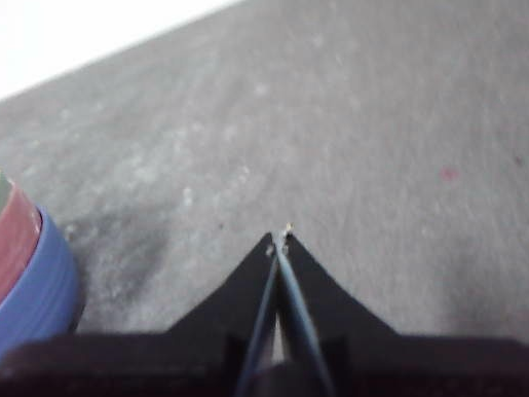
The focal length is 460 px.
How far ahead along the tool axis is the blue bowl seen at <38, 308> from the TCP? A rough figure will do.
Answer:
10 cm
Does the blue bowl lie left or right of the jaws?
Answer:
left
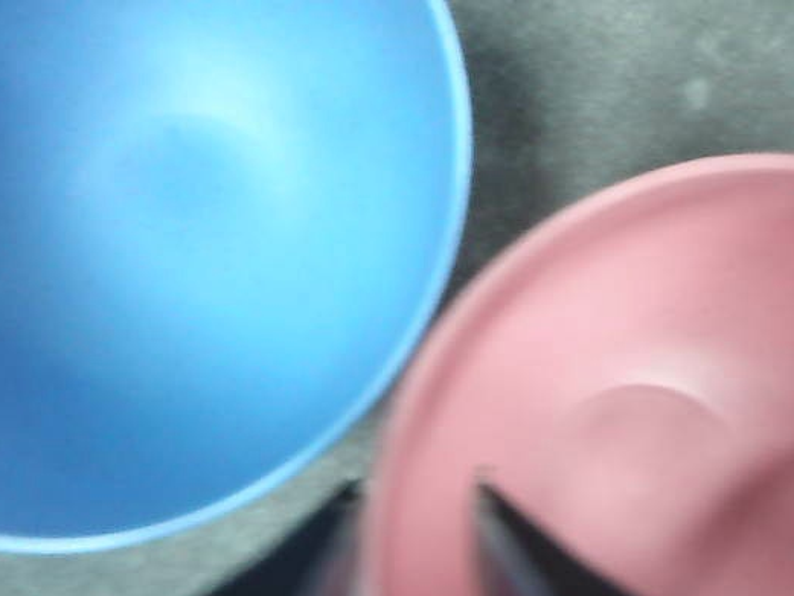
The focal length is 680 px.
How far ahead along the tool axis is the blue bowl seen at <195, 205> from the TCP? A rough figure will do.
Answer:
8 cm
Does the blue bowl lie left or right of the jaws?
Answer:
left
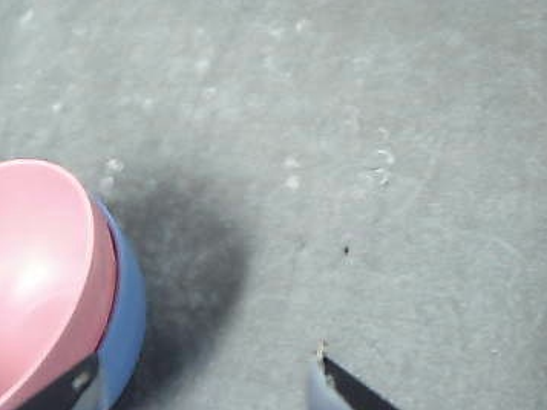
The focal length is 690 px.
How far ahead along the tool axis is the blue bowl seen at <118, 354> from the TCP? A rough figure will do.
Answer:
15 cm
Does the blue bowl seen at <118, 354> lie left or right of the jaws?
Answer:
left
